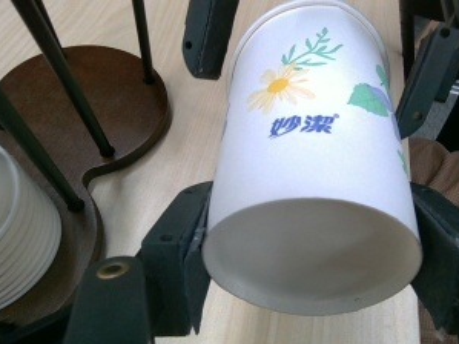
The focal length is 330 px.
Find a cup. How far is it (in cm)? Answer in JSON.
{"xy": [313, 163], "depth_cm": 6.3}
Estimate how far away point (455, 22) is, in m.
0.10
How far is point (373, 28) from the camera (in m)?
0.10
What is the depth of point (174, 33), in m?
0.28
